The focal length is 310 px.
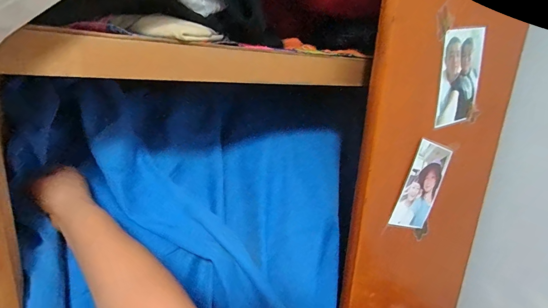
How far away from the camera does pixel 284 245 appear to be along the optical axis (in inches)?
21.38

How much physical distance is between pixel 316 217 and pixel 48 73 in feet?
1.45

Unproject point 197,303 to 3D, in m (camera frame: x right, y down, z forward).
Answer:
(-0.116, 0.229, 0.475)

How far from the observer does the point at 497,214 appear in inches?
53.89

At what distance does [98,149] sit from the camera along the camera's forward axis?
0.44 metres

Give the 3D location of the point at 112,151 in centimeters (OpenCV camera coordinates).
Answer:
(-23.8, -0.4, 45.8)

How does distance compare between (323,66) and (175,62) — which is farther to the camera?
(323,66)

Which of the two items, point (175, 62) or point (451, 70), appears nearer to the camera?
point (175, 62)

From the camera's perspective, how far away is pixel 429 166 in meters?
0.55

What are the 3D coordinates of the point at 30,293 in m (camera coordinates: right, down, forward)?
(-0.268, 0.153, 0.342)

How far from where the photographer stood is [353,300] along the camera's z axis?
0.98 metres

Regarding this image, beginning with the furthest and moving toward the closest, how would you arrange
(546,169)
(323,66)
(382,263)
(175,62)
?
(546,169) > (382,263) > (323,66) > (175,62)

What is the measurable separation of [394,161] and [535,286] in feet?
3.17

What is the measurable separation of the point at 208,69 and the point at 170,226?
0.851ft

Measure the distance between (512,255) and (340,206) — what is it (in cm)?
104.4

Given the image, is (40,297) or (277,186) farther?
(277,186)

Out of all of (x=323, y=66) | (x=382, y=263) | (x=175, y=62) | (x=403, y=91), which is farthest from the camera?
(x=382, y=263)

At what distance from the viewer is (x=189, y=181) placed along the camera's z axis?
21.20 inches

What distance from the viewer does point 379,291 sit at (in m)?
0.92

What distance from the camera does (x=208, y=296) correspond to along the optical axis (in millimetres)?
478

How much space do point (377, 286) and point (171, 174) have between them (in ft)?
2.38

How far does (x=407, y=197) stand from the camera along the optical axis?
53.3cm

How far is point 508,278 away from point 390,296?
0.59m
